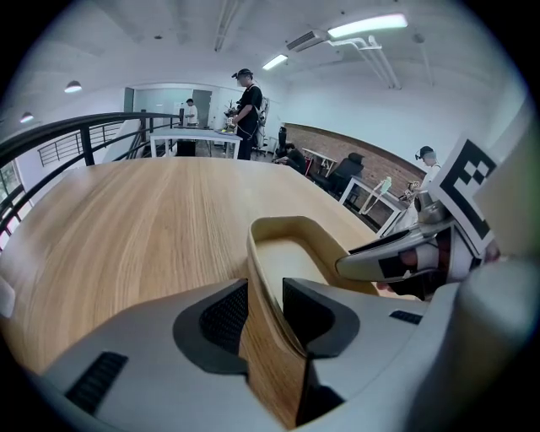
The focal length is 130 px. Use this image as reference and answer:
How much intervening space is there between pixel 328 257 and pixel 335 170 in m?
2.392

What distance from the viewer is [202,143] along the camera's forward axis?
3.637m

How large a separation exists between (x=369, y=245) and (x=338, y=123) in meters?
3.534

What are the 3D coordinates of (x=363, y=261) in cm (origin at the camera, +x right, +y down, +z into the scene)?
(9.2, 4.3, 9.9)

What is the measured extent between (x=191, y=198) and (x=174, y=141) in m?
3.949

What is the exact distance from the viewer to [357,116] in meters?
1.927

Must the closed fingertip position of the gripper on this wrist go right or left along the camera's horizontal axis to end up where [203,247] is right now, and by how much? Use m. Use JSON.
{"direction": "left", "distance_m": 0.101}

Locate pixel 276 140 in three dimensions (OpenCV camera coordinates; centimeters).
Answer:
(41.6, -294.2, 448.7)

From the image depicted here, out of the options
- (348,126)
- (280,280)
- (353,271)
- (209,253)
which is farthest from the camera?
(348,126)

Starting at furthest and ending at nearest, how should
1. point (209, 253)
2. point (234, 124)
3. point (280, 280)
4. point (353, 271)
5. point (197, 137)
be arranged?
point (234, 124) → point (197, 137) → point (209, 253) → point (280, 280) → point (353, 271)

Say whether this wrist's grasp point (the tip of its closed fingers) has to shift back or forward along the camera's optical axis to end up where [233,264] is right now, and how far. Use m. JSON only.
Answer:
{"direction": "forward", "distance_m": 0.060}

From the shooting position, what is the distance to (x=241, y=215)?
0.259m

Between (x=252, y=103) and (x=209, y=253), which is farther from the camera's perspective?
(x=252, y=103)

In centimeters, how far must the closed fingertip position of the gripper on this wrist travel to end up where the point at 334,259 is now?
9.0

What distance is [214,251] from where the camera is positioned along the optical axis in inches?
7.03

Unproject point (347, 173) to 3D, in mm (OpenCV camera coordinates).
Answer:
(1335, -701, 1811)

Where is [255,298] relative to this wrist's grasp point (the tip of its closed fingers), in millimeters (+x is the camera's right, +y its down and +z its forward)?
(-21, 47, 29)

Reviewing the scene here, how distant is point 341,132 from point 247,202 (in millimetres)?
3348

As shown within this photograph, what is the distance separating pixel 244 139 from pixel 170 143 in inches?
85.55

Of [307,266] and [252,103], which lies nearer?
[307,266]

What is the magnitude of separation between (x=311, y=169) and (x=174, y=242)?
3.792 meters

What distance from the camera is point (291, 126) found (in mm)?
3894

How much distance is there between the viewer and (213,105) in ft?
13.156

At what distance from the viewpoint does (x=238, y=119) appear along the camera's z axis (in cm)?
148.7

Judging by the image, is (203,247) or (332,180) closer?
(203,247)

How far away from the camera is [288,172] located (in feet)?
1.999

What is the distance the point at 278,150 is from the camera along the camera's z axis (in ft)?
11.508
